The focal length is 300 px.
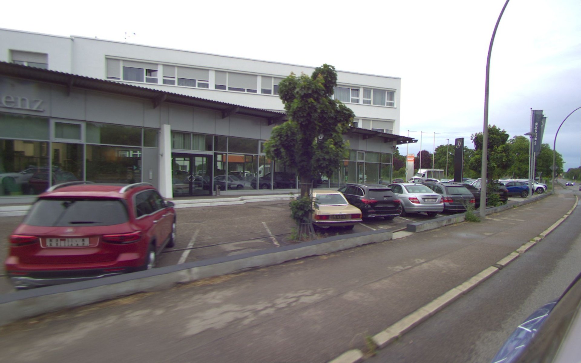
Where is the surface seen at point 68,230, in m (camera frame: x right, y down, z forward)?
(-2.99, 0.69, 4.12)

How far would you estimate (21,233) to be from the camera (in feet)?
13.2

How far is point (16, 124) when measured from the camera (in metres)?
12.2

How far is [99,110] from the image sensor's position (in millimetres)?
13649

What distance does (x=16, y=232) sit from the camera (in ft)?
13.3

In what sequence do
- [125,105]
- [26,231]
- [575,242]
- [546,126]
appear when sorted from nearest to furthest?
1. [26,231]
2. [575,242]
3. [125,105]
4. [546,126]

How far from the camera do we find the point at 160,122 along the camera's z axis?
50.5 feet

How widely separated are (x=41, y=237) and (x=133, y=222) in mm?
1126

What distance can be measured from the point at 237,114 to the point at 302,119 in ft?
37.5

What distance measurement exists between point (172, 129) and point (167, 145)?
1.22 m

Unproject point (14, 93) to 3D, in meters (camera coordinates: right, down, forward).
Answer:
(-10.68, -3.17, 11.80)

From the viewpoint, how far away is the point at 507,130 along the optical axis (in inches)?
753

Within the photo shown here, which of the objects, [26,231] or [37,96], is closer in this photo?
[26,231]

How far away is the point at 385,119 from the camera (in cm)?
2955

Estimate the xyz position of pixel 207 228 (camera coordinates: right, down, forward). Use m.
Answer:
(-2.64, 1.63, 10.00)

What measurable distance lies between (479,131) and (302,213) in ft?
54.7

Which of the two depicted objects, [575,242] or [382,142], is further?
[382,142]

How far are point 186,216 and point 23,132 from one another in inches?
296

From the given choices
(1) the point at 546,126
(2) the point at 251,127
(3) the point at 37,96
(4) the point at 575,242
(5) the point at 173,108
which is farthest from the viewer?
(1) the point at 546,126

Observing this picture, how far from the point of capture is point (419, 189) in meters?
13.5

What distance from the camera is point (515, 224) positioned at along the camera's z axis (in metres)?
10.1

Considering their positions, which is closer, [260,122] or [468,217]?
[468,217]

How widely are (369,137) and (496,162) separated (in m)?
10.1
